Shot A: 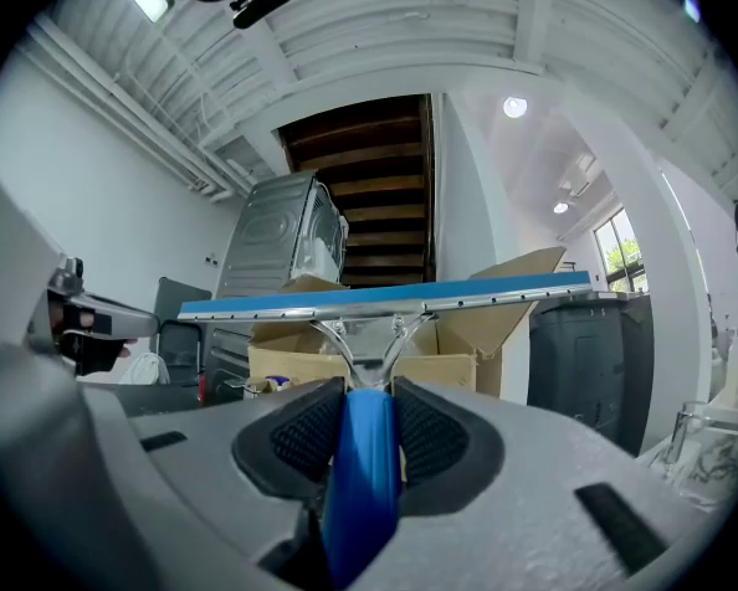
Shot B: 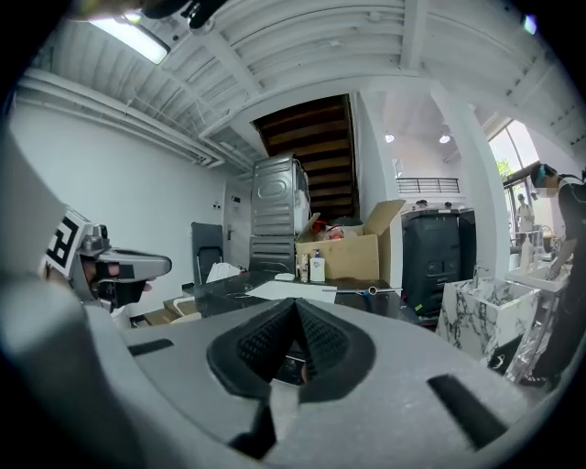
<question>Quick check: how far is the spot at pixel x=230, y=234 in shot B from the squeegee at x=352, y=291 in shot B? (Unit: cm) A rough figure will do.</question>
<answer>279</answer>
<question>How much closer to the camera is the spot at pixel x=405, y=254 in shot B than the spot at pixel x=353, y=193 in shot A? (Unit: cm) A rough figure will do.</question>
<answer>54</answer>
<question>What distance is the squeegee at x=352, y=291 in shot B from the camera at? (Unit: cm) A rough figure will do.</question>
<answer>60</answer>
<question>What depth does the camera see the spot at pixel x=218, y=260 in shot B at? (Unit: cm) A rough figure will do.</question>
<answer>231</answer>
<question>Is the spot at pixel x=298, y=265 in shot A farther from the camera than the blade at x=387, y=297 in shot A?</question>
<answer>yes</answer>
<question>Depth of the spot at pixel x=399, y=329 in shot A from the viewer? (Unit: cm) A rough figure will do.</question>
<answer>12</answer>
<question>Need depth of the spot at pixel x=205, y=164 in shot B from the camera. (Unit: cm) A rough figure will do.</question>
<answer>221</answer>
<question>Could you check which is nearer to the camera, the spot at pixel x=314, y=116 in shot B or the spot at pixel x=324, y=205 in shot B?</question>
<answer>spot at pixel x=314, y=116 in shot B</answer>
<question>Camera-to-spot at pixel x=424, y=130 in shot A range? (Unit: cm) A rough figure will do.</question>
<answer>111</answer>
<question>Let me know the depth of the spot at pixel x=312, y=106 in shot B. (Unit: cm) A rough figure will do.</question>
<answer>139</answer>
